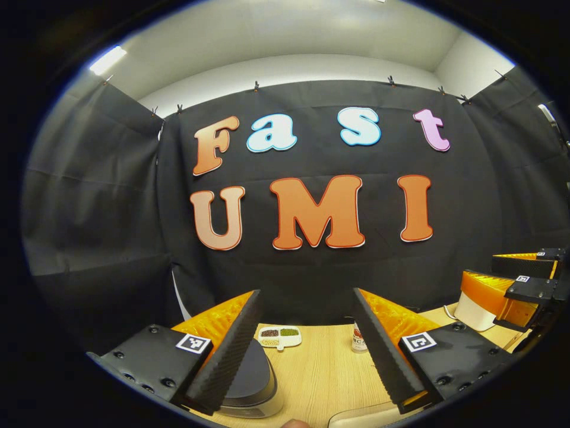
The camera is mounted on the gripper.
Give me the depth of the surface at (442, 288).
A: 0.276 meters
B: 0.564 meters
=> B
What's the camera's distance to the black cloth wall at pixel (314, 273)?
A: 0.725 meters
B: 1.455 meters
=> A
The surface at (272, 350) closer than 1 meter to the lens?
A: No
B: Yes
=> B
